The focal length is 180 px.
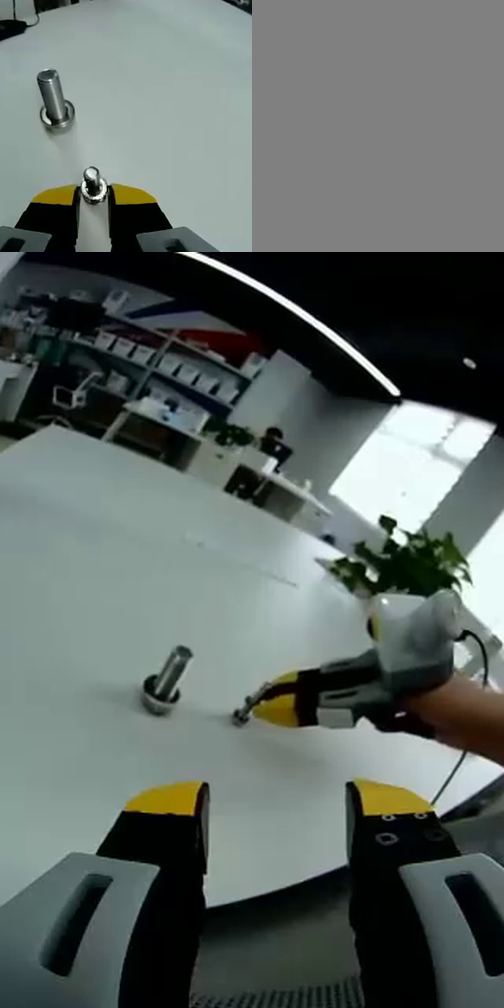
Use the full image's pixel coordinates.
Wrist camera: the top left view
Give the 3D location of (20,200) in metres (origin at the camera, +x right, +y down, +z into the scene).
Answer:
(-0.089, 0.069, 0.137)

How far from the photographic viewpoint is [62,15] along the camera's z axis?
379 mm

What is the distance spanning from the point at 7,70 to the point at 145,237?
0.29 meters

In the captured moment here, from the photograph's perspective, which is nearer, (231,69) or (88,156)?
(88,156)

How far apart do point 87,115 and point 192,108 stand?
129 mm

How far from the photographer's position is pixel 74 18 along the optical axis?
367 millimetres

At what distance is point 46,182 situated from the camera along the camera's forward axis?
15.2cm

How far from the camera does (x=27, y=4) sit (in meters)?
1.37

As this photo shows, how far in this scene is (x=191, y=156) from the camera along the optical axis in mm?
186

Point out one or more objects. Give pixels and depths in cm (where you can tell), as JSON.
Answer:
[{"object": "white table", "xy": [207, 95], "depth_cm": 24.4}, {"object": "short steel threaded stud", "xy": [52, 97], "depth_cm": 15.0}, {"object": "small metal washer", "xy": [94, 181]}, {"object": "black computer mouse", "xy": [2, 30], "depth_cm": 28.3}]

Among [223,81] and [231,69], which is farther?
[231,69]

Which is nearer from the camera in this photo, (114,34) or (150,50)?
(150,50)

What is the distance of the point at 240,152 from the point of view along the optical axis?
0.19 m

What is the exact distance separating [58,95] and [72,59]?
0.444 ft

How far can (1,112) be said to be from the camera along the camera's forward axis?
190 mm

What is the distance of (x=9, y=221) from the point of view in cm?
12.3

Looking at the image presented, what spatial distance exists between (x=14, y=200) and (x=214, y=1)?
1.02m

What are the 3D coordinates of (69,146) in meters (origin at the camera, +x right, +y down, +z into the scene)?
(-0.055, 0.021, 0.177)
